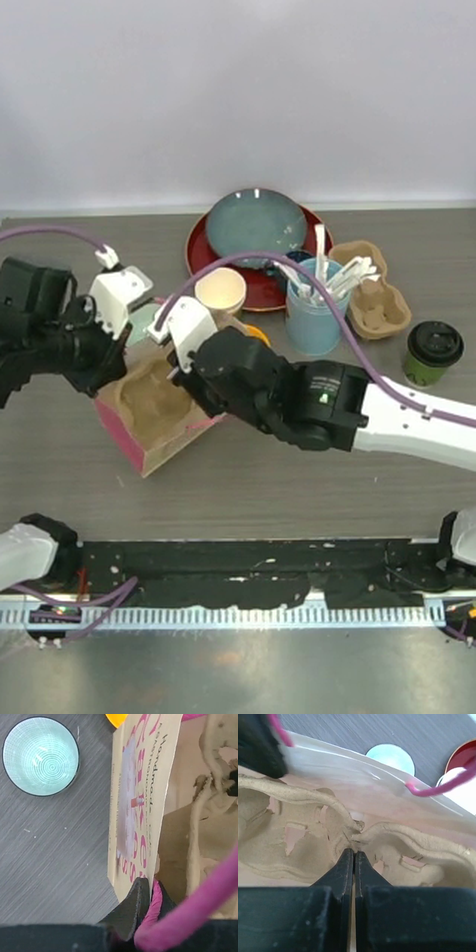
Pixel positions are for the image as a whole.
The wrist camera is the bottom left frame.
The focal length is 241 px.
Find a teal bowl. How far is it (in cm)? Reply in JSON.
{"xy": [40, 756], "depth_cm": 38.4}
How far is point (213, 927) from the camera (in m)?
0.03
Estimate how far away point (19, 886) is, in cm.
42.6
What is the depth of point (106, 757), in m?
0.40
